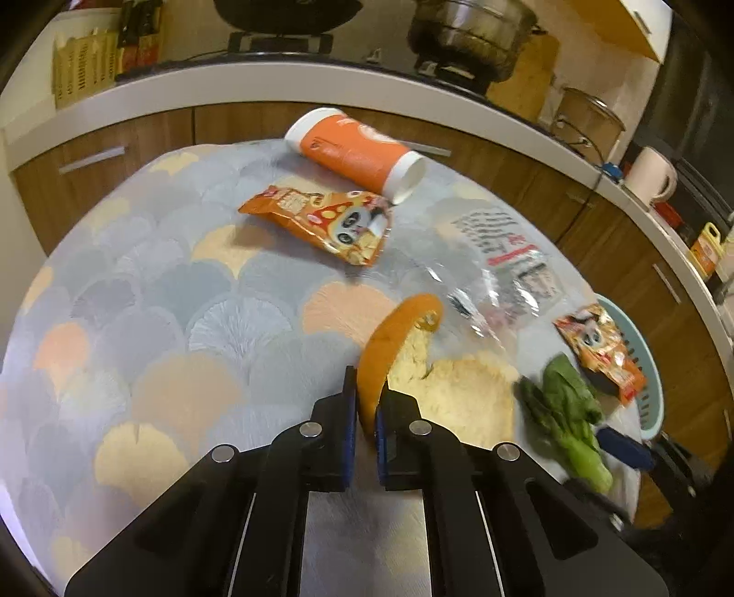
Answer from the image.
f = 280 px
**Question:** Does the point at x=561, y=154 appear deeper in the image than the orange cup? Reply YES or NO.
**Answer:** YES

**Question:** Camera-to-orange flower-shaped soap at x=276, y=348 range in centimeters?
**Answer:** no orange flower-shaped soap visible

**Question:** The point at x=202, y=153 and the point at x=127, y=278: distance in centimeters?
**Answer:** 16.8 cm

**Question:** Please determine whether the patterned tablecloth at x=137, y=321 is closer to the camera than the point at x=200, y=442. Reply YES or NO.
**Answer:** NO

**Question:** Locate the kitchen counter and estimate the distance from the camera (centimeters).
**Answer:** x=229, y=87, 22.6 cm

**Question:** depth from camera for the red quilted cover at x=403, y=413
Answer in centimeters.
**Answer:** not in view

